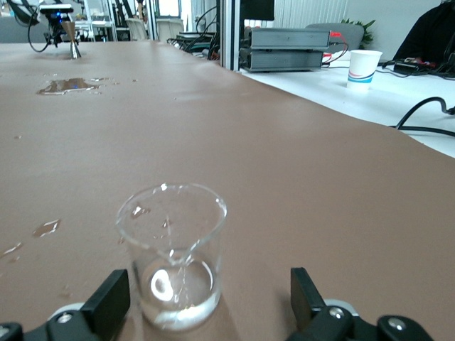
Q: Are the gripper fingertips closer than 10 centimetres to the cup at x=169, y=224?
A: Yes
